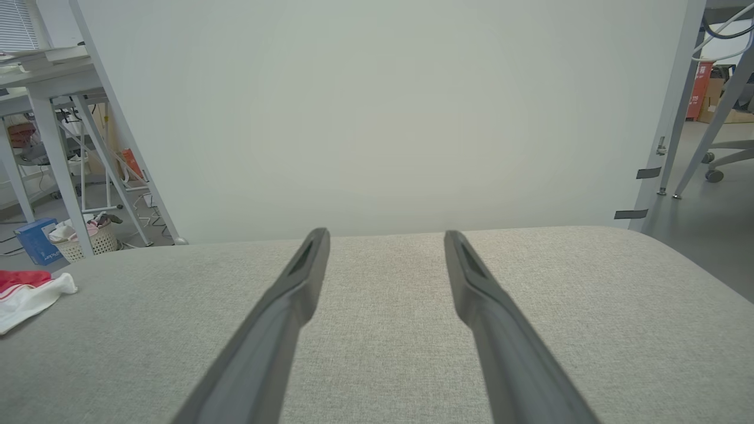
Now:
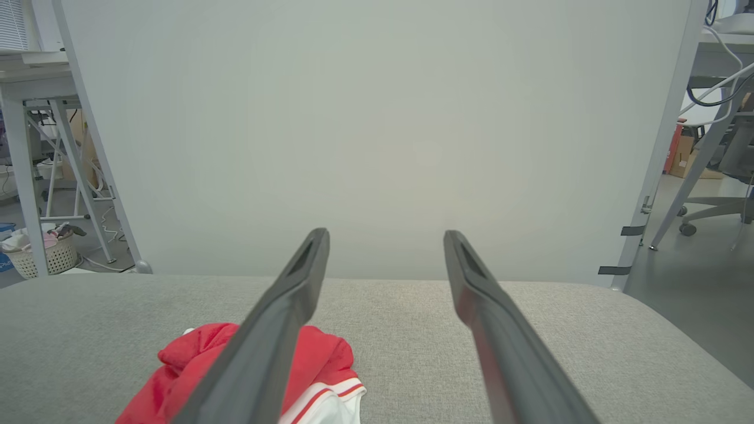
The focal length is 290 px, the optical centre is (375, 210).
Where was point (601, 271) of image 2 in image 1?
[617, 215]
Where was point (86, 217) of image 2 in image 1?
[119, 207]
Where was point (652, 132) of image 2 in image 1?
[666, 70]
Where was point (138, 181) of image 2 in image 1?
[168, 163]
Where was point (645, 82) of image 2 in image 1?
[657, 19]
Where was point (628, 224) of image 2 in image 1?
[644, 166]
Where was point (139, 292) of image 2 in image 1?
[187, 258]
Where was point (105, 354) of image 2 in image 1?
[168, 305]
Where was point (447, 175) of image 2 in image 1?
[459, 132]
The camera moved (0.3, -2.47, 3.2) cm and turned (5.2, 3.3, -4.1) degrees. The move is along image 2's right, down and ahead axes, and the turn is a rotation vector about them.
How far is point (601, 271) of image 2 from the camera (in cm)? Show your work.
In image 1: (617, 215)
Lens distortion: small
Corrected for the turn = (617, 215) rotated by (-5.2, -3.3, 4.1) degrees = (590, 257)
Disparity in y = 257 − 271 = -14 px
Pixels from centre = 257 − 210 = 47 px
Depth = (focal length × move down − pixels from centre × move ahead) ÷ disparity = (290 × (-2.47) − 47 × 3.2) ÷ (-14) = (-716.3 − 150.4) ÷ (-14) = -866.7 ÷ (-14) = 61.9 cm
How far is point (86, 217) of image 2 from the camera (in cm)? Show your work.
In image 1: (119, 207)
Lens distortion: too large to triangulate
Depth by eye ≈ 184.7 cm
